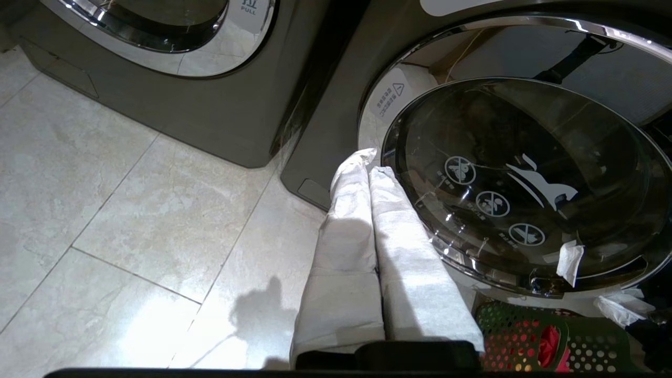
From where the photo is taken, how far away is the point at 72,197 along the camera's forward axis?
0.903m

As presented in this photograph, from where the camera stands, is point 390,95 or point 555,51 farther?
point 390,95

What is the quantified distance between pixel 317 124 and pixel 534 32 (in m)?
0.471

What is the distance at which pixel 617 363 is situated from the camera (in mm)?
931

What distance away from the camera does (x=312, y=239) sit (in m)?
1.075

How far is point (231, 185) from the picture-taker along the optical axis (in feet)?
3.457

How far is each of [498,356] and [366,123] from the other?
78.7cm

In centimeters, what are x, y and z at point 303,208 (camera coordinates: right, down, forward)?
(-9.3, 4.9, 110.3)

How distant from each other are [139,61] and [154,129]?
0.349 m

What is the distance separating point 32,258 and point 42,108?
1.391ft

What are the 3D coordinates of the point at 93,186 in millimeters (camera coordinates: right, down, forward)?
(-650, -19, 928)

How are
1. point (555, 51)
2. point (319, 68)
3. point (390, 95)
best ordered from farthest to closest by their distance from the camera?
point (319, 68), point (390, 95), point (555, 51)

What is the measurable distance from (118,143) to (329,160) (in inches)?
24.81

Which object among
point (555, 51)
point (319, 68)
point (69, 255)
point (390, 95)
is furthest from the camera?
point (69, 255)

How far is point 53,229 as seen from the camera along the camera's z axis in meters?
0.865

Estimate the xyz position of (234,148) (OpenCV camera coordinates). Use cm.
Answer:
(-28.0, -12.9, 97.8)

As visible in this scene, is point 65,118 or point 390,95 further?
point 65,118

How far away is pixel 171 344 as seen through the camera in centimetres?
85.5

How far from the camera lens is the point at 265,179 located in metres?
1.097

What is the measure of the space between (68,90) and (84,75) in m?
0.187

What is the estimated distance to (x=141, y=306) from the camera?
2.835 feet

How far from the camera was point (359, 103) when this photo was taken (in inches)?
25.34
